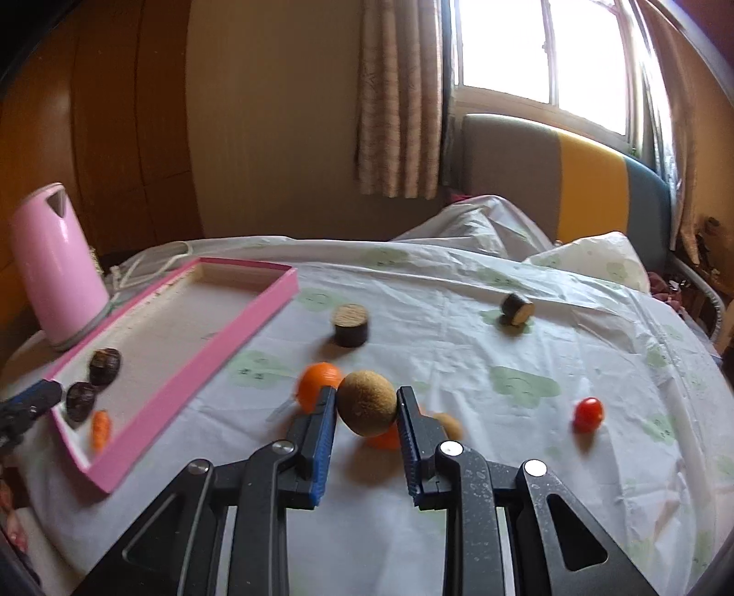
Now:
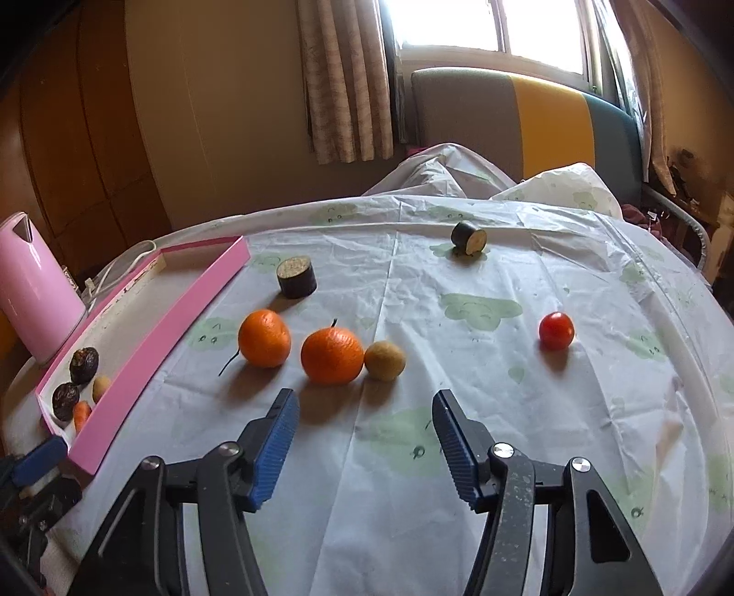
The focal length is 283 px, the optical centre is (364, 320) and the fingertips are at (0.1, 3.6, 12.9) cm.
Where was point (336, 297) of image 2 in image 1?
[388, 353]
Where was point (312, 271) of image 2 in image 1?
[367, 322]
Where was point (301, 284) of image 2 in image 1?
[355, 335]
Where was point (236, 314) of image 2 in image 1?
[282, 352]
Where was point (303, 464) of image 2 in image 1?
[355, 522]
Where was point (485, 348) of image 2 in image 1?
[526, 426]
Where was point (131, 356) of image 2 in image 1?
[169, 382]
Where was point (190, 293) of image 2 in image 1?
[238, 320]
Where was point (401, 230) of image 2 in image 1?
[451, 289]
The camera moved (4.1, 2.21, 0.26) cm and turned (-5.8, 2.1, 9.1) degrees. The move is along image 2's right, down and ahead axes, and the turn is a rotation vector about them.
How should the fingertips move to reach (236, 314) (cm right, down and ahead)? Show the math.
In image 1: (282, 352)
Lens distortion: too large to triangulate
Depth by eye: about 24.8 cm
Right of the camera: about -12.1 cm
Down from the camera: about -0.5 cm
From the fingertips = (right, down, depth) - fingertips = (-12.1, -0.5, 24.8) - (0.1, 3.6, 12.9) = (-12.2, -4.1, 11.9) cm
Between the fingers? no
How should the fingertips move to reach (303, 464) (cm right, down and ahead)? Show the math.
In image 1: (355, 522)
Lens distortion: too large to triangulate
Depth by eye: about 13.9 cm
Right of the camera: about -3.4 cm
Down from the camera: about 8.0 cm
From the fingertips = (right, down, depth) - fingertips = (-3.4, 8.0, 13.9) - (0.1, 3.6, 12.9) = (-3.5, 4.4, 1.0) cm
Between the fingers? no
